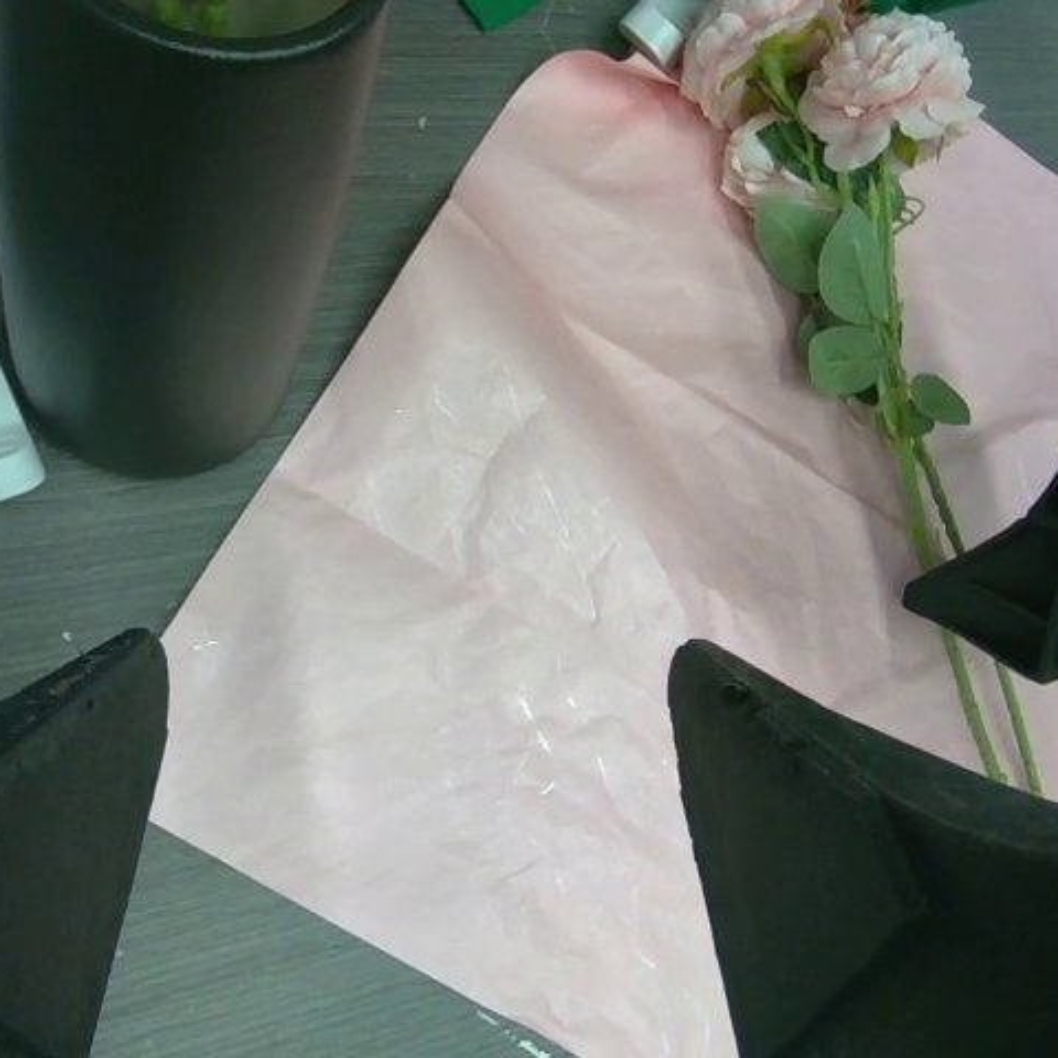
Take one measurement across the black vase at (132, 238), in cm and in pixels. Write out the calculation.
True size ~ 8.4 cm
Edge pixels: (1, 238), (333, 238)
Size in pixels = 333 - 1 = 332 px
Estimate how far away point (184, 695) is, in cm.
33.7
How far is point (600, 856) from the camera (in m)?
0.370
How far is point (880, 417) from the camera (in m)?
0.451
